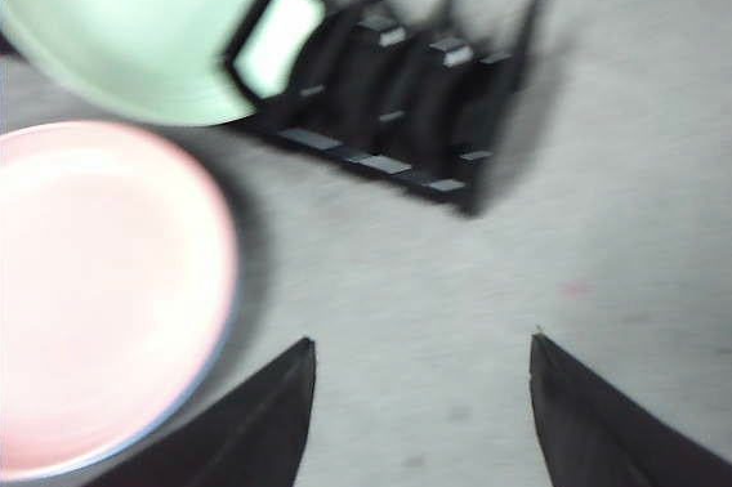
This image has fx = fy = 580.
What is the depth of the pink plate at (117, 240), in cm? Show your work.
Actual span ≈ 18.7 cm
Edges: (117, 124), (117, 448)
Apparent span = 448 - 124 = 324 px
Distance = focal length · actual span / apparent span = 580 · 18.7 / 324 = 33.5 cm
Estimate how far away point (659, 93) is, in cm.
39.0
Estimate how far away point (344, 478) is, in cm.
30.4
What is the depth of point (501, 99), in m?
0.30
